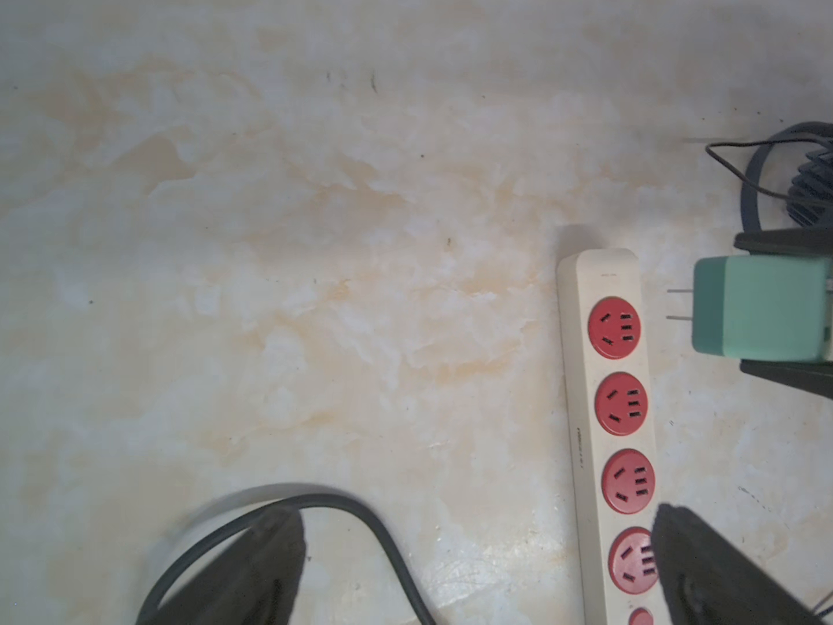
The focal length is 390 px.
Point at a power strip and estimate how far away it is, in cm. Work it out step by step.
Pixel: (609, 397)
Endpoints: (570, 442), (654, 435)
Apparent span = √((654 − 570)² + (442 − 435)²) = 84 px
Real span ≈ 5.2 cm
Depth = focal length × real span / apparent span = 390 × 5.2 / 84 = 24.1 cm
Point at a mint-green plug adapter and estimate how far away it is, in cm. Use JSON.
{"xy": [760, 298], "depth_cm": 14.1}
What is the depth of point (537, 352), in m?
0.262
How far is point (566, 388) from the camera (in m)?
0.262
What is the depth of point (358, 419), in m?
0.235
